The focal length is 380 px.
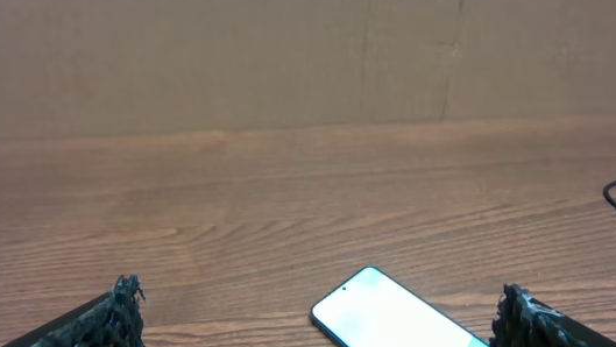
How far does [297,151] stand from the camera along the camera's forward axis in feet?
1.787

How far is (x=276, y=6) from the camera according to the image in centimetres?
54.0

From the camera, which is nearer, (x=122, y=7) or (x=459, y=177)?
(x=459, y=177)

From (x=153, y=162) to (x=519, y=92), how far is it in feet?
1.973

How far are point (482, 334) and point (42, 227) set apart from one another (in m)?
0.430

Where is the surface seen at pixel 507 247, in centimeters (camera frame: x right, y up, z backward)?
(19.4, -7.2, -35.9)

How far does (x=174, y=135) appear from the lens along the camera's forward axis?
600 mm

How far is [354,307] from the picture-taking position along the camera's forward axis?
29.3 cm

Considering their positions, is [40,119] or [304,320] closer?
[304,320]

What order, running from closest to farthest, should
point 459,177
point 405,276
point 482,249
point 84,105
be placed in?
point 405,276 < point 482,249 < point 459,177 < point 84,105

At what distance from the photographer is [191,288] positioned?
1.067 feet

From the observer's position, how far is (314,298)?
12.26 inches

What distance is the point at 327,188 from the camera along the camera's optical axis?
459mm

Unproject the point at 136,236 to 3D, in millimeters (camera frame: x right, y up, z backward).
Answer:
(-172, -64, -386)

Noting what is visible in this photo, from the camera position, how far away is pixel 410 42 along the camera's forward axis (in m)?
0.581

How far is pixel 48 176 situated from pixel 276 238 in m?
0.329

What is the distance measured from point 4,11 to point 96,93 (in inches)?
5.59

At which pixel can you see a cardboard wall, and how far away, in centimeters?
[323, 45], 57.2 centimeters
